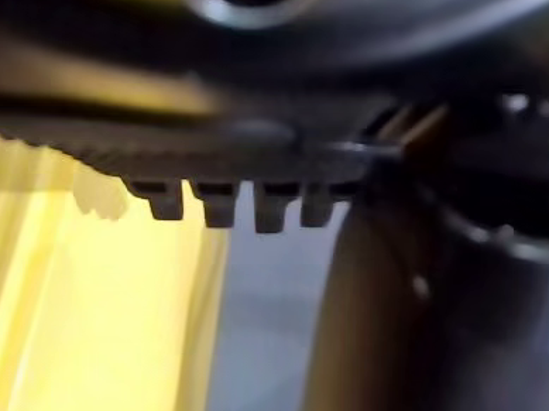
Pixel x=78, y=319 sits 16.1 cm from the camera.
Between pixel x=192, y=173 and pixel x=54, y=276, the nearer to the camera turns out to be pixel x=192, y=173.
Relative to pixel x=308, y=170, pixel x=52, y=310 is further back by 6.6 cm.
The actual distance between pixel x=435, y=250 and pixel x=54, y=276 is close to 13.0 cm.
The distance between the lens and pixel x=435, y=250 is 5.1 cm.
The straight-line distance between pixel x=78, y=319 and pixel x=285, y=163 is 13.1 cm.
